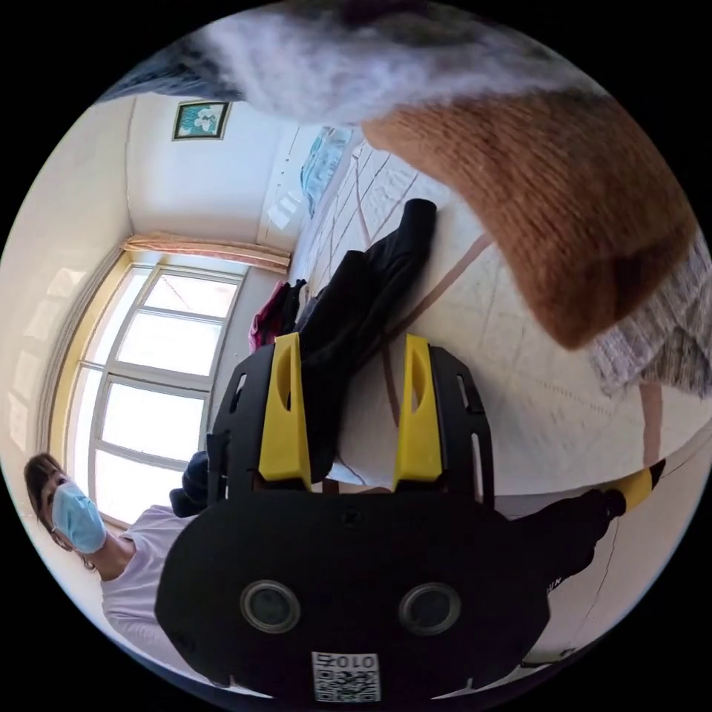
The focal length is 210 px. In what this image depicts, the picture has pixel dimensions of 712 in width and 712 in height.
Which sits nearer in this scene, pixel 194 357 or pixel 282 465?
pixel 282 465

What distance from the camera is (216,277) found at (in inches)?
96.49

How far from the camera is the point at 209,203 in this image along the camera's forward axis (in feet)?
5.899

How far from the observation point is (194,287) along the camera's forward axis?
2.282 meters

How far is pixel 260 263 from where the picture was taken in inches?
95.53

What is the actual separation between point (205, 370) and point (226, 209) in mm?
2098

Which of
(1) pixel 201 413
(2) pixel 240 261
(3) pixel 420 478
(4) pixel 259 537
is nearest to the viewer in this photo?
(4) pixel 259 537

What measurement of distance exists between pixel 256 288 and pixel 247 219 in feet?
3.333

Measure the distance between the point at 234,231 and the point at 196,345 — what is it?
166.1 centimetres

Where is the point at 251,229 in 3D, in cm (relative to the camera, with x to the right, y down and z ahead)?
(-144.6, -184.4, 230.8)

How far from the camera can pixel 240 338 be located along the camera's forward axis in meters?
2.047

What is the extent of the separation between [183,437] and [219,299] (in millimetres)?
1808

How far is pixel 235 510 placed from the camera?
43mm

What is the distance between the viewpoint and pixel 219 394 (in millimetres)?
1763

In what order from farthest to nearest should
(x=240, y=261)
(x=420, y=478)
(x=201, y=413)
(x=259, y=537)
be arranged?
(x=240, y=261)
(x=201, y=413)
(x=420, y=478)
(x=259, y=537)

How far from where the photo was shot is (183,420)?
1.633 meters

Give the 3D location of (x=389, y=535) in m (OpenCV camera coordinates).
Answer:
(0.008, 0.043, 0.041)

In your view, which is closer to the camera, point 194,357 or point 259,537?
point 259,537

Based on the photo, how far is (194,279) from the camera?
2.323 metres

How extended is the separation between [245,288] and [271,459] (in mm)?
2838

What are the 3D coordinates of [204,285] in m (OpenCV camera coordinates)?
(-2.158, -1.100, 2.354)

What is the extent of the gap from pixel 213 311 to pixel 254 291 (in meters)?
0.607

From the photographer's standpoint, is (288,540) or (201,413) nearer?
(288,540)
